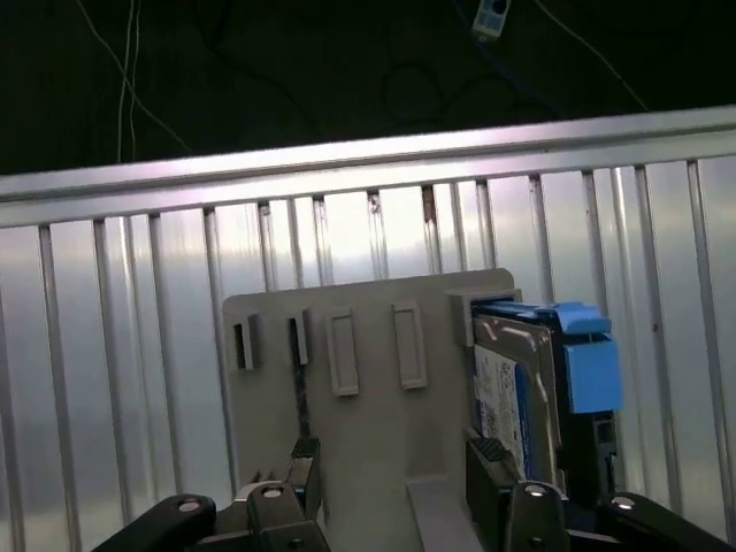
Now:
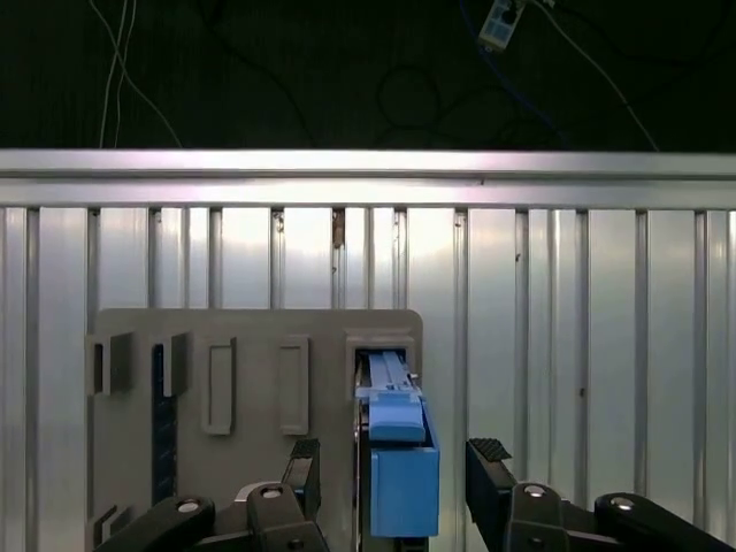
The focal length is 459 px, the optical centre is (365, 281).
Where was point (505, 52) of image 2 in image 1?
[499, 40]
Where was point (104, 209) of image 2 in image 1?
[218, 208]
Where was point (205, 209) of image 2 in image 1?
[308, 199]
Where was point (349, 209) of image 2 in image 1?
[436, 186]
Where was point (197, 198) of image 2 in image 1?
[300, 189]
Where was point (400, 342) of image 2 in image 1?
[505, 292]
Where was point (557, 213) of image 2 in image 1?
[617, 170]
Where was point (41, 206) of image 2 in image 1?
[161, 211]
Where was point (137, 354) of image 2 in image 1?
[263, 333]
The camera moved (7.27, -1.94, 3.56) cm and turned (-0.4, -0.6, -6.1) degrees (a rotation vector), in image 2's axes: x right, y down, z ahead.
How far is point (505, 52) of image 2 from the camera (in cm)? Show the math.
Same point in image 1: (499, 40)
Lens distortion: small
With the camera's turn undone = (499, 40) rotated by (0.4, 0.6, 6.1) degrees = (530, 51)
Parallax in x = 530 - 505 = 25 px
Pixels from centre = 530 - 365 = 165 px
Depth = (focal length × move right - pixels from centre × move ahead) / parallax = (459 × 7.27 - 165 × 3.56) / 25 = (3336.93 - 587.4) / 25 = 2749.53 / 25 = 110.0 cm
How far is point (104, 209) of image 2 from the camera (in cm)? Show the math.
Same point in image 1: (218, 208)
Lens distortion: small
With the camera's turn undone = (218, 208) rotated by (0.4, 0.6, 6.1) degrees = (232, 190)
Parallax in x = 232 - 104 = 128 px
Pixels from centre = 232 - 365 = -133 px
Depth = (focal length × move right - pixels from centre × move ahead) / parallax = (459 × 7.27 - (-133) × 3.56) / 128 = (3336.93 - (-473.48)) / 128 = 3810.41 / 128 = 29.8 cm
